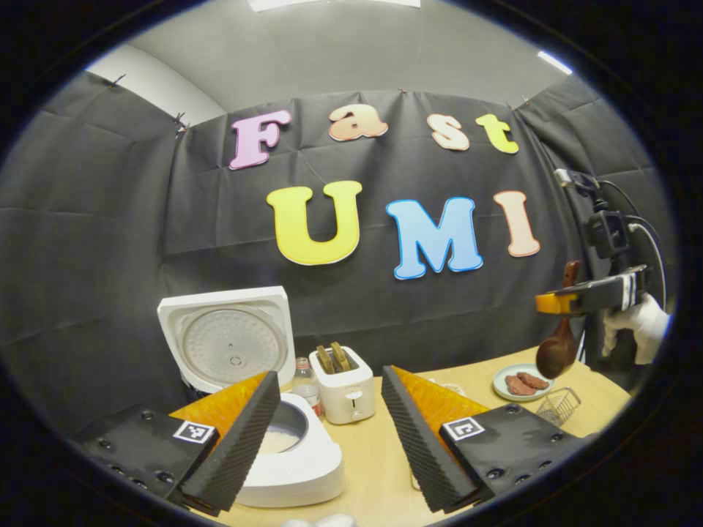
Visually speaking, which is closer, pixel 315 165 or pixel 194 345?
pixel 194 345

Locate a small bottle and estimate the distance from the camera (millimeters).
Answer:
[304,380], 511 millimeters

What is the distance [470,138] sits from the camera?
0.886m

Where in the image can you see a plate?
(503, 377)

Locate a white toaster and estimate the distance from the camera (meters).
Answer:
(343, 388), 0.484 meters

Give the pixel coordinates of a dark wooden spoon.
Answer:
(556, 353)

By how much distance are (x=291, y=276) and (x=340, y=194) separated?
15.82 inches

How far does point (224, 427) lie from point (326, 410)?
1.862 ft

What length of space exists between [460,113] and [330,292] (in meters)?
1.221

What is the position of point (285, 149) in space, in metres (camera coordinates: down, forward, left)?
(-0.565, 0.876, 0.274)

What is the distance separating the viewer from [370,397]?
0.504 metres

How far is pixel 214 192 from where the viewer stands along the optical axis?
33.55 inches

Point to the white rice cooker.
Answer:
(298,468)

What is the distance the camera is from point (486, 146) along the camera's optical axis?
88.3 centimetres

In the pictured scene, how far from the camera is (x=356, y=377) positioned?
1.642ft

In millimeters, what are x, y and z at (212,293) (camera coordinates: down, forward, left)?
(64, 376, 256)

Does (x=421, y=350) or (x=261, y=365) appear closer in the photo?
(x=261, y=365)

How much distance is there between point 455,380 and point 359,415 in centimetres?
35.8

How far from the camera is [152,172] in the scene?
2.341 feet

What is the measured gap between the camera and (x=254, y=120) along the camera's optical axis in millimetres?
884

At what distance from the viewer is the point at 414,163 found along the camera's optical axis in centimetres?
87.8

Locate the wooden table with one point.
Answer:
[371, 461]

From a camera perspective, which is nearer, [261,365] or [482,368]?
[261,365]
